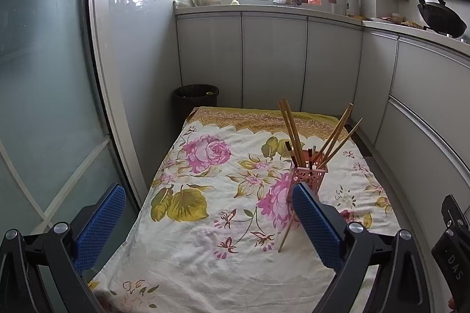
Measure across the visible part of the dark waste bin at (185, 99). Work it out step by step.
Physical size: about 28.7 cm
Edge pixels: (174, 112), (213, 85)
Size in pixels = sqrt((213 - 174)^2 + (112 - 85)^2) = 47 px
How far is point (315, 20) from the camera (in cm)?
98.5
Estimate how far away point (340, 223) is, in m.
0.07
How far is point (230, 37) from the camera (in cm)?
113.5
